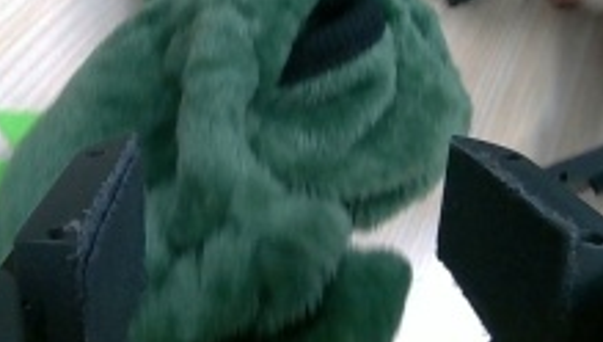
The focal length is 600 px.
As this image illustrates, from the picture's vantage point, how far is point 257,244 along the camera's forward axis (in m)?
0.141

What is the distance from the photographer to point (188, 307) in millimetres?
139

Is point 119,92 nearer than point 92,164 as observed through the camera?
No

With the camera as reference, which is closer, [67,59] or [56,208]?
[56,208]

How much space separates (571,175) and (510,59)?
0.263ft

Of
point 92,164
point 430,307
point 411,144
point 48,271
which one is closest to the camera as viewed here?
point 48,271

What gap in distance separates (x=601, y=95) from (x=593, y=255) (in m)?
0.235

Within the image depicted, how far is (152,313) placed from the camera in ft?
0.449

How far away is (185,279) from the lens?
14.0 cm

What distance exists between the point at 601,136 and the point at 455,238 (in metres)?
0.201

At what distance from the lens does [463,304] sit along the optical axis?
21.8cm

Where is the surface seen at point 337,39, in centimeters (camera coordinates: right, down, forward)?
(1.0, -3.7, 16.9)

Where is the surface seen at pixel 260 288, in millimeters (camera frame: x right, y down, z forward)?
(-10, 27, 142)

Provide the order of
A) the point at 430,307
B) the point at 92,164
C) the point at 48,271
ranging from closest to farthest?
the point at 48,271 → the point at 92,164 → the point at 430,307

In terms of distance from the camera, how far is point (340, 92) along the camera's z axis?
17.3cm

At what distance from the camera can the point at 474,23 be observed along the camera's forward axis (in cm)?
28.1

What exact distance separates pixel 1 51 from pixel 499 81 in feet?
0.677

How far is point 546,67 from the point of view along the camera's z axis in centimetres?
28.0

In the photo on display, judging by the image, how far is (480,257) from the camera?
0.306ft

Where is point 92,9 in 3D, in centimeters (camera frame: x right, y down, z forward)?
(-8.4, -6.5, 23.0)

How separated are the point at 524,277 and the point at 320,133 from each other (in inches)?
3.93

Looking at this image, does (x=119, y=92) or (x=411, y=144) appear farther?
(x=411, y=144)
